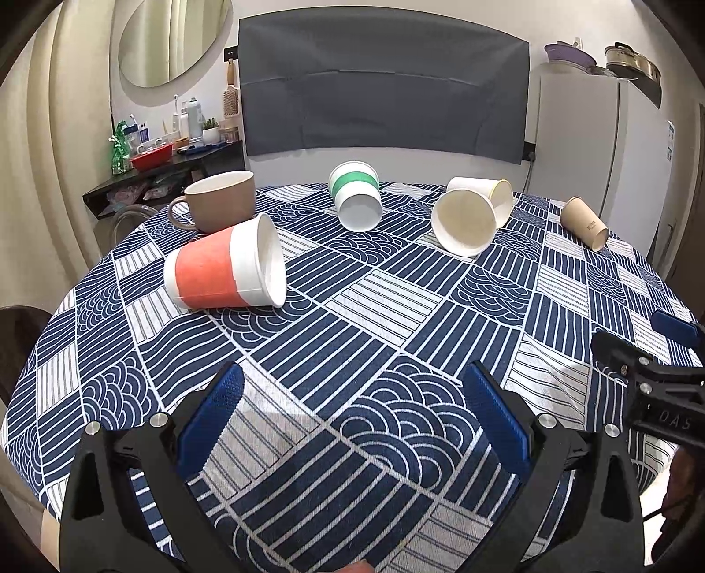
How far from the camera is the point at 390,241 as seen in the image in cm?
31.1

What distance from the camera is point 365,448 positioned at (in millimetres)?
127

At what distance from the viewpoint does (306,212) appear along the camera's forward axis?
38.4 cm

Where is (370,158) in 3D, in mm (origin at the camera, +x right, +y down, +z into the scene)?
(74, -493, 963)

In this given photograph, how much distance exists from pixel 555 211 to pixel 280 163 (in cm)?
94.4

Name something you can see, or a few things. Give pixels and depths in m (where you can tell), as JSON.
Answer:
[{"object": "brown ceramic mug", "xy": [220, 201], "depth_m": 0.294}, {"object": "tan cup", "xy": [585, 223]}, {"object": "yellow-lined cup", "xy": [498, 194], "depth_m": 0.331}, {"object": "orange-banded cup", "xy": [225, 271], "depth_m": 0.175}, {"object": "cluttered dark shelf", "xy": [169, 167], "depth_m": 0.675}, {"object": "white patterned cup", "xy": [463, 221], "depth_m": 0.280}]

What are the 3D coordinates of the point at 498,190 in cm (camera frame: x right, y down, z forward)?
(20.6, -13.6, 32.4)

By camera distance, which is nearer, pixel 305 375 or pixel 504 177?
pixel 305 375

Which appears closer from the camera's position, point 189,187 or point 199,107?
point 189,187

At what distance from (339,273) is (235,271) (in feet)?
0.352

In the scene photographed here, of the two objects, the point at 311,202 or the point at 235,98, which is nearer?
the point at 311,202

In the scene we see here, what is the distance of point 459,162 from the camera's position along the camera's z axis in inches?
37.81

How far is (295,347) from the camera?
185 millimetres

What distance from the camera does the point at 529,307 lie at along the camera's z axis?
216mm

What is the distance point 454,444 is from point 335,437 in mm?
67

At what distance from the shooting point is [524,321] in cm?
20.1

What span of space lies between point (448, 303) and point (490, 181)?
0.224 metres

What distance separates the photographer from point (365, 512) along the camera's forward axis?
0.316ft
